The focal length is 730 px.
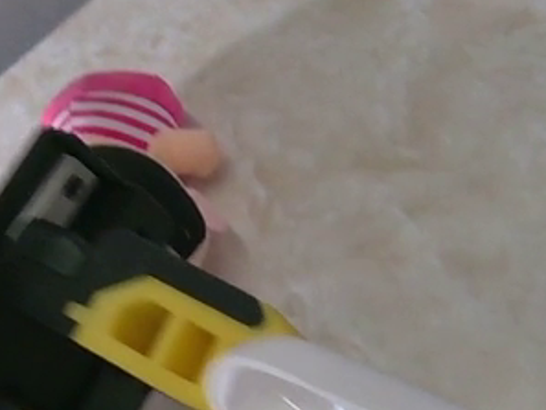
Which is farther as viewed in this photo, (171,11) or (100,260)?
(171,11)

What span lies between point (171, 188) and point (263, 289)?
0.234 ft

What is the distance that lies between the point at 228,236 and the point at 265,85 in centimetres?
11.4

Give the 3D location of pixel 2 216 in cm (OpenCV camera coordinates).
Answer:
(-6.3, 0.3, 16.6)

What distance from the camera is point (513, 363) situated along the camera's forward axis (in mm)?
309

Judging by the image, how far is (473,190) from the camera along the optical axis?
0.367 metres

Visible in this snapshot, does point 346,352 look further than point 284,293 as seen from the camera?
No

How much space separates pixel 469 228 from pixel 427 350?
0.067m

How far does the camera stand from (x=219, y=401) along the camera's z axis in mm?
126

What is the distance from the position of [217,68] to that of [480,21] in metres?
0.173

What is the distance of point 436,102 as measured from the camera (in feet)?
1.343

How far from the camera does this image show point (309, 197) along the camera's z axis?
1.323ft

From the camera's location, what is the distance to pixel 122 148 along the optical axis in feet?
1.254

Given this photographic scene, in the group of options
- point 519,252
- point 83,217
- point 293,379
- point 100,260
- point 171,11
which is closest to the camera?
point 293,379

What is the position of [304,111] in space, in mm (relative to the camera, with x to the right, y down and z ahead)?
(19, -56, 445)

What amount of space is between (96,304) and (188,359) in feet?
0.073

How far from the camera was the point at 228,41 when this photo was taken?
20.13 inches

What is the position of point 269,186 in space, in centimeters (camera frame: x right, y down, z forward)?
(-0.2, -1.0, 41.9)

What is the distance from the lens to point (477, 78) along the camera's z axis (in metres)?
0.409

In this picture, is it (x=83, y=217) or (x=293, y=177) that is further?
(x=293, y=177)

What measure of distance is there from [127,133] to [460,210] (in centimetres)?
18.3

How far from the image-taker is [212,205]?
1.402ft

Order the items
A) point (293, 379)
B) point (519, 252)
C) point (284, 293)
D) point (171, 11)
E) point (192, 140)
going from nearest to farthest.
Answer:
point (293, 379) < point (519, 252) < point (284, 293) < point (192, 140) < point (171, 11)
